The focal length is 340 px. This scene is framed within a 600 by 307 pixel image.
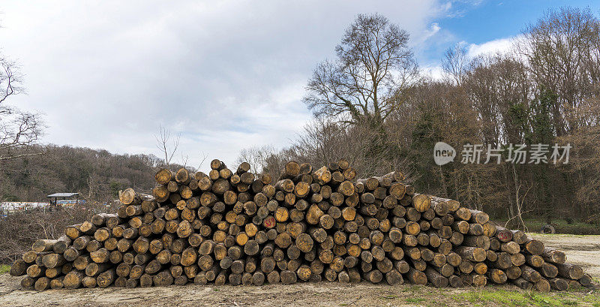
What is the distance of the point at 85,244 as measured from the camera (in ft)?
17.8

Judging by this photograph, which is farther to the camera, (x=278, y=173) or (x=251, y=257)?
(x=278, y=173)

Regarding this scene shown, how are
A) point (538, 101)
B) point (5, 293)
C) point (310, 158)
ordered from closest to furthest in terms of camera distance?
point (5, 293) < point (310, 158) < point (538, 101)

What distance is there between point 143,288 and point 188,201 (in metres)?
1.50

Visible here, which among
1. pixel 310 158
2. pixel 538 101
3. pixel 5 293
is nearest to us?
pixel 5 293

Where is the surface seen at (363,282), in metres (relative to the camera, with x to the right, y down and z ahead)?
(1.02, 2.08, 5.51)

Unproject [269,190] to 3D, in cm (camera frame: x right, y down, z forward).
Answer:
(-50, 61, 564)

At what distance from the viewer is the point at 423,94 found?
899 inches

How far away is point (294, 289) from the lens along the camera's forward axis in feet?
16.9

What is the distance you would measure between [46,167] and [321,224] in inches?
917

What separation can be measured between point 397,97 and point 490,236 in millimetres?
17988

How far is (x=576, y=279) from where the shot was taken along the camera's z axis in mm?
5184

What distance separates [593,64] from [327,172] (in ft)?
81.0

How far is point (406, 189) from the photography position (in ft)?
18.3

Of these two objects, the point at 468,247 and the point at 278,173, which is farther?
the point at 278,173

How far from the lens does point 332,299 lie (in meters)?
4.69

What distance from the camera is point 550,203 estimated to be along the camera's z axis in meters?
20.9

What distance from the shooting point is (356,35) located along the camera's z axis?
75.6ft

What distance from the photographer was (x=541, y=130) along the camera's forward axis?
21578 mm

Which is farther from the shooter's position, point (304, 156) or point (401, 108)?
point (401, 108)

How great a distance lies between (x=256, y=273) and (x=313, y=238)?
3.44 ft

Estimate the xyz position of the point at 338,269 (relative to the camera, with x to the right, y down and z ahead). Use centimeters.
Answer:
(62, 187, 552)

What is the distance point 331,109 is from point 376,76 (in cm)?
372
